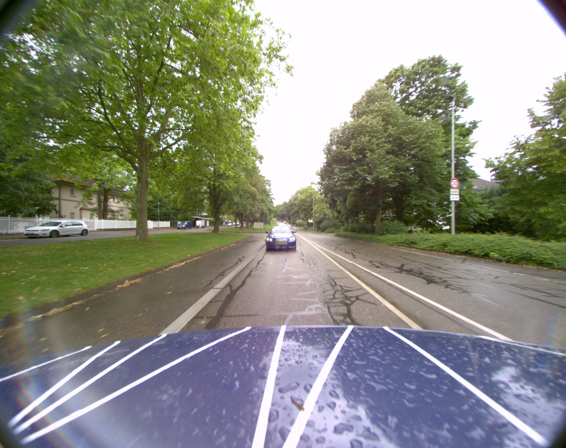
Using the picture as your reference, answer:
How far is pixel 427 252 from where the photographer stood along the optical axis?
11914mm

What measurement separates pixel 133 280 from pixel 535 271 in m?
14.1

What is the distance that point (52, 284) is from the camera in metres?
5.30

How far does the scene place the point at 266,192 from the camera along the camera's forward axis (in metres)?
46.9

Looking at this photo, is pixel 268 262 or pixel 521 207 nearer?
pixel 268 262

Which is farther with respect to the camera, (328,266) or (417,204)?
(417,204)

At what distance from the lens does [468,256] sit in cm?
994

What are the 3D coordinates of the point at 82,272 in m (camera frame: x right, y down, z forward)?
(-6.53, 1.51, 6.44)

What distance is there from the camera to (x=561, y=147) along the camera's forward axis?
11233mm

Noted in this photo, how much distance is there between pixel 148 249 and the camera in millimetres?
10961

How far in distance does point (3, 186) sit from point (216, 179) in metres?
17.9

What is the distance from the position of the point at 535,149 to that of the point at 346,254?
1188 centimetres

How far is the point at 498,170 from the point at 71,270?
74.6 feet

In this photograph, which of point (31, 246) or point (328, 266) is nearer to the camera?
point (328, 266)

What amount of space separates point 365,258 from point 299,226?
215 ft

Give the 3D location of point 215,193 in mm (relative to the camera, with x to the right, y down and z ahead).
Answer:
(-8531, -4128, 24737)

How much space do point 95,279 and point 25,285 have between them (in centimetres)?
131

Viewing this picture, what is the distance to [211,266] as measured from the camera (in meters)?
8.50

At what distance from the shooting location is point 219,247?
1390 cm

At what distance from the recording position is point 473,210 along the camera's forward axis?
19624mm

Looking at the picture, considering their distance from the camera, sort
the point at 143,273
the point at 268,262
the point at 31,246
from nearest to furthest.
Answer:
the point at 143,273
the point at 268,262
the point at 31,246

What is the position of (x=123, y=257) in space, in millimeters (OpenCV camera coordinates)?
(-7169, 1383, 8873)

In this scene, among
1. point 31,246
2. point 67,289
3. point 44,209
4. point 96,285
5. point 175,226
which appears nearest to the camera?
point 67,289
